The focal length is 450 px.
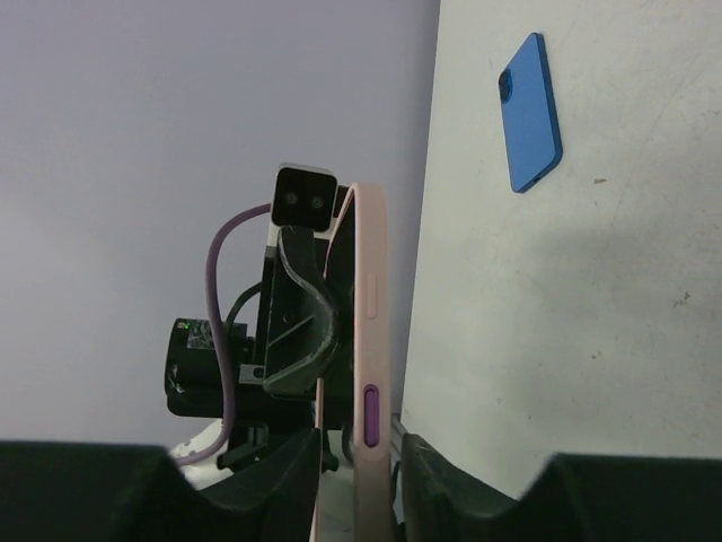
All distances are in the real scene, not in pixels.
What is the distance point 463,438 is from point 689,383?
0.297 metres

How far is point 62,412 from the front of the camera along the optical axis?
0.665m

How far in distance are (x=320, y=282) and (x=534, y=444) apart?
0.273 metres

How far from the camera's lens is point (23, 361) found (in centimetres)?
64.8

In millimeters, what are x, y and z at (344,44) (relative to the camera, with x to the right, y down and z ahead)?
(-22, -360, 708)

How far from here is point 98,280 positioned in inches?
26.05

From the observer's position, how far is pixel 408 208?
752 millimetres

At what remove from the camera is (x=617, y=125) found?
0.996ft

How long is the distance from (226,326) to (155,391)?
463 mm

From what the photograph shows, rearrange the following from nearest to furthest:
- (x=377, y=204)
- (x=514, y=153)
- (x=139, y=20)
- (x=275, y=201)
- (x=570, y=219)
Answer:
(x=377, y=204), (x=275, y=201), (x=570, y=219), (x=514, y=153), (x=139, y=20)

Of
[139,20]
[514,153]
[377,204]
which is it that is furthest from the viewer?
[139,20]

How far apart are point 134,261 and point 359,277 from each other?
62.0 centimetres

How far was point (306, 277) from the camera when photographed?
214 millimetres

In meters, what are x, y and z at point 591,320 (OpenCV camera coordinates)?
(0.168, 0.036, 0.318)

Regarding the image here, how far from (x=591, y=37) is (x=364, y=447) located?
1.152ft

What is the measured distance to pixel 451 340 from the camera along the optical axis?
0.544 meters

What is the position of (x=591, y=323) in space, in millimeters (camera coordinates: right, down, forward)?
(168, 39, 317)

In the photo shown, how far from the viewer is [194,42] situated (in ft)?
2.181

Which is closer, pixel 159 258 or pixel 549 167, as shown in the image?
pixel 549 167

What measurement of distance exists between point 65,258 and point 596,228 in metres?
0.687

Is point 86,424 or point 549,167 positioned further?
point 86,424

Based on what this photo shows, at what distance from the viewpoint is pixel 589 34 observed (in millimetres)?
336

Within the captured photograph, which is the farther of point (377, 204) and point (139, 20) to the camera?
point (139, 20)
